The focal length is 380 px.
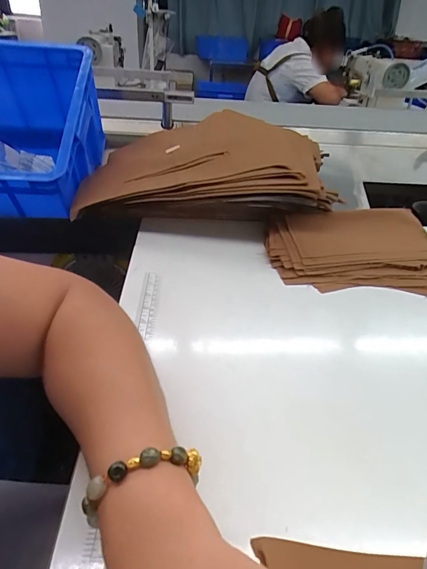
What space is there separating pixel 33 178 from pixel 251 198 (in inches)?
13.05

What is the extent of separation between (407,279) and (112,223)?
0.504 metres

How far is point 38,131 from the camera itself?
2.748ft

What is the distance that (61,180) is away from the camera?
0.586 m

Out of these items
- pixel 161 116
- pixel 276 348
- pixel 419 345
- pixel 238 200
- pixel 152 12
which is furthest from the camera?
pixel 152 12

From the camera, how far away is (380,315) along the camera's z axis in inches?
19.30

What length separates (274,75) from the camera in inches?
72.93

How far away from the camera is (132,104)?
903mm

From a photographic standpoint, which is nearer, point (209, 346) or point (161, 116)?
point (209, 346)

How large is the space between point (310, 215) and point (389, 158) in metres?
0.478

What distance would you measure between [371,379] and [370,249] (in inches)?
7.03

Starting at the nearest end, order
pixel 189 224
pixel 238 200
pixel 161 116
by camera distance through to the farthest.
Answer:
pixel 238 200
pixel 189 224
pixel 161 116

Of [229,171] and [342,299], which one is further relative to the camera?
[229,171]

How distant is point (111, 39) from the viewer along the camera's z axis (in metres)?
1.657

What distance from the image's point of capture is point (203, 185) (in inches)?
22.29

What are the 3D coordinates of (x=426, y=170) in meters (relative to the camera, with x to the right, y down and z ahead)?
(0.531, -0.283, 0.935)

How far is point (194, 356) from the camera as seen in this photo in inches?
22.95

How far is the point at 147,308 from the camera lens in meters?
0.444

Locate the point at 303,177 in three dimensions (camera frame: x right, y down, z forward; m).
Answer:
(0.130, -0.155, 0.544)

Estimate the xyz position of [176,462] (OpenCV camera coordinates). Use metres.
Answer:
(-0.021, 0.103, 0.218)

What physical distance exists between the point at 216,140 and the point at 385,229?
11.83 inches

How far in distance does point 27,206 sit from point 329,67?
2.301m
